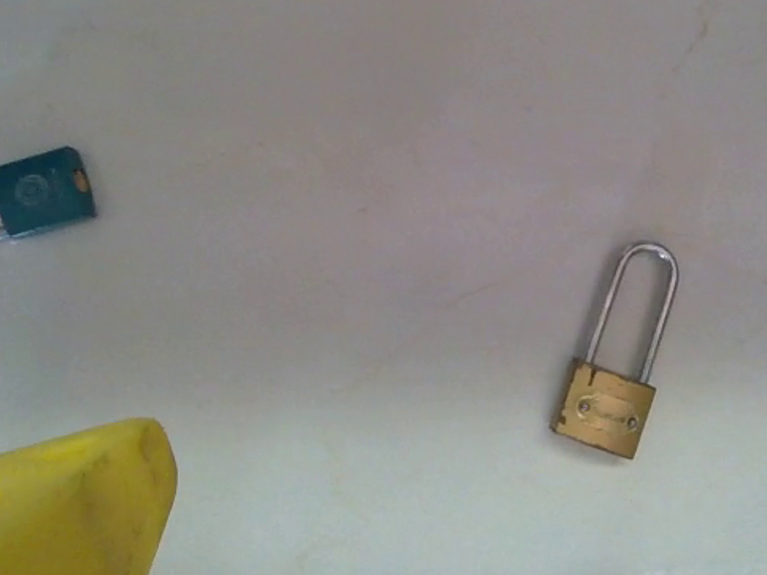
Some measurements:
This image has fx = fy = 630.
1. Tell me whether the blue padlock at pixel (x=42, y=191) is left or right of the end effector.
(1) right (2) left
(2)
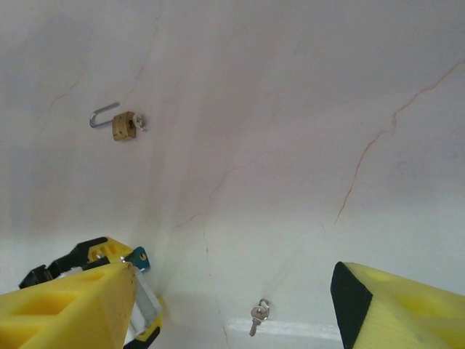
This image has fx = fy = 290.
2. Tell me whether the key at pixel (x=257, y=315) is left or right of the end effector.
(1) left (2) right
(2)
